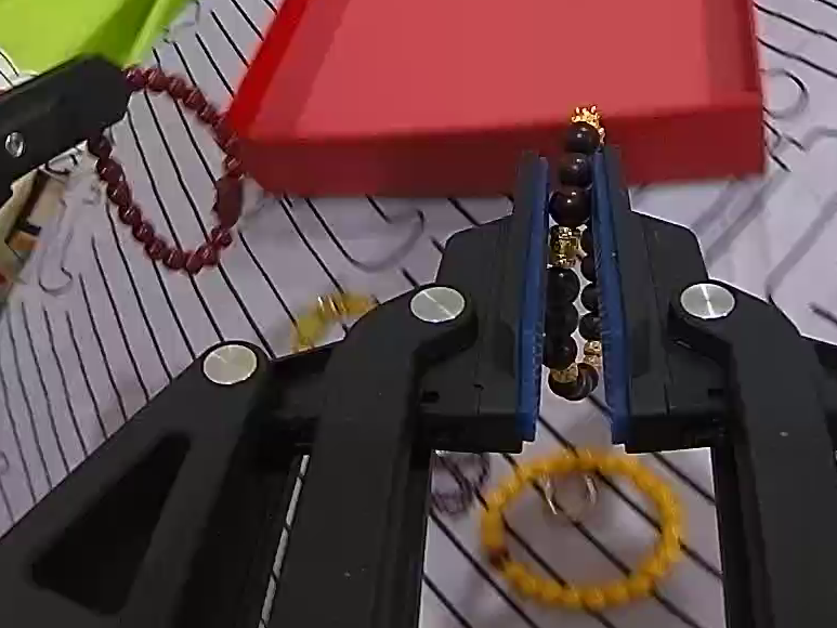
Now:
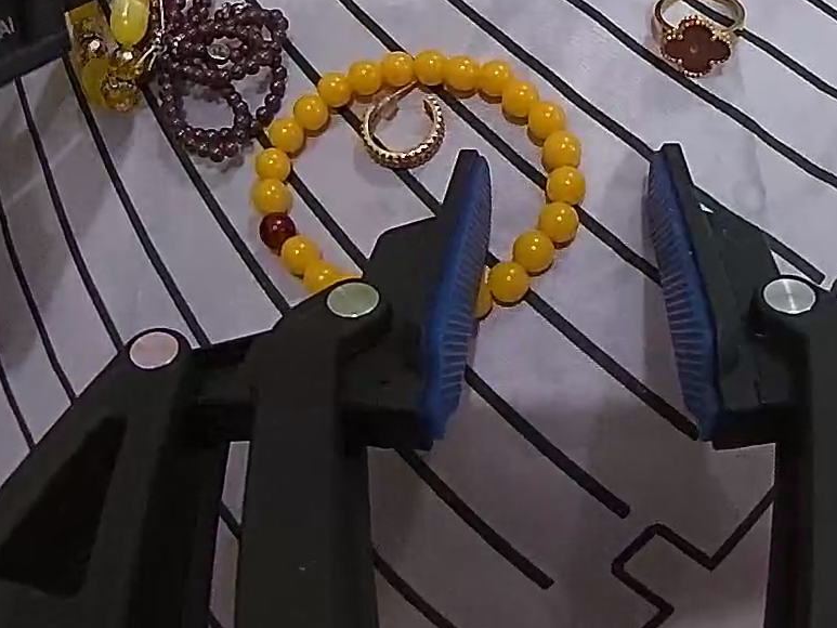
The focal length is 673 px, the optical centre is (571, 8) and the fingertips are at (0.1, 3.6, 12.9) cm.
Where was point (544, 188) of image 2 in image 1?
[660, 534]
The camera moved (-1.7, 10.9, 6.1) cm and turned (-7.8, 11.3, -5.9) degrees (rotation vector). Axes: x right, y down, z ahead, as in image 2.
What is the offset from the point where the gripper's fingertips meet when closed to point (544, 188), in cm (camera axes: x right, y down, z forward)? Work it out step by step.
Same point in image 1: (660, 534)
Lens distortion: too large to triangulate
Estimated depth ≈ 12.7 cm
Right of the camera = (x − centre x) × depth ÷ focal length = (544 − 571) × 12.7 ÷ 673 = -0.5 cm
Down from the camera = (y − centre y) × depth ÷ focal length = (188 − 8) × 12.7 ÷ 673 = 3.4 cm
From the fingertips = (right, down, depth) − fingertips = (-0.5, 3.4, 12.7) − (0.1, 3.6, 12.9) = (-0.6, -0.2, -0.2) cm
Would closing now pinch that exact spot? yes
